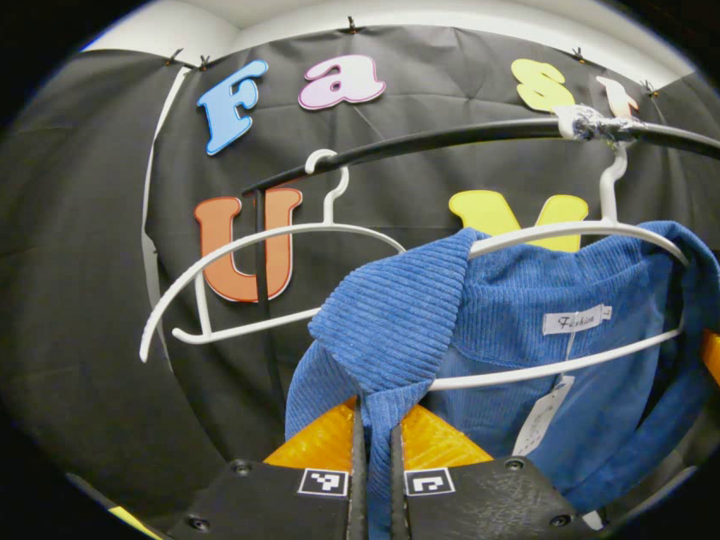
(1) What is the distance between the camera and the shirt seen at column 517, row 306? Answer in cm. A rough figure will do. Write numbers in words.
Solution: Thirteen centimetres.
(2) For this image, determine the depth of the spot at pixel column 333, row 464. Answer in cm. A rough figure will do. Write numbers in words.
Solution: Seven centimetres.
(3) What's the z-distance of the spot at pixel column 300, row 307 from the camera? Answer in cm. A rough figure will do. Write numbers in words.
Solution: Sixty-one centimetres.
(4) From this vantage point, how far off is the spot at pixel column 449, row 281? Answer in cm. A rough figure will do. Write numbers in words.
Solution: Eleven centimetres.
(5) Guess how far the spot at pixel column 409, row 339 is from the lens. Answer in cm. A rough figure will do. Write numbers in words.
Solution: Eleven centimetres.
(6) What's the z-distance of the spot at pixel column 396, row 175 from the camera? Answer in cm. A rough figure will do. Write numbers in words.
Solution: Fifty-three centimetres.
